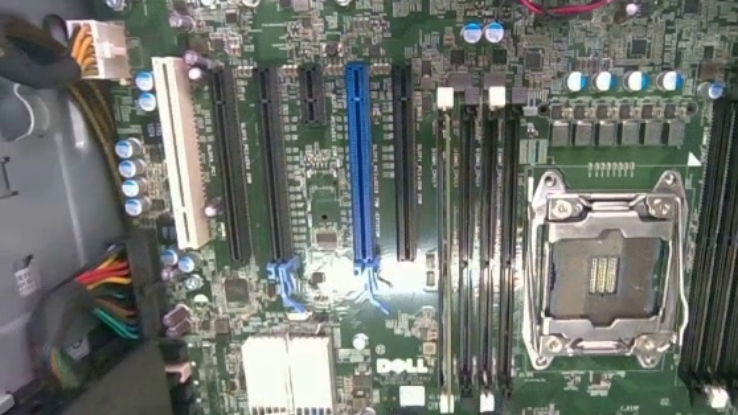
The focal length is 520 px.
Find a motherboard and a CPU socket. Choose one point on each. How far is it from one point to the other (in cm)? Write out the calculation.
Motherboard: pixel (431, 197), depth ≈ 24.8 cm
CPU socket: pixel (605, 250), depth ≈ 25.1 cm
Difference in the image plane ≈ 8.7 cm
Depth difference = 25.1 - 24.8 = 0.3 cm
Total distance = √(difference in the image plane² + depth difference²) = √(8.7² + 0.3²) = 8.7 cm
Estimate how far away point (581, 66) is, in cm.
23.0
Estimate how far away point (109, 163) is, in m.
0.244
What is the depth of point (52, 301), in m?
0.202
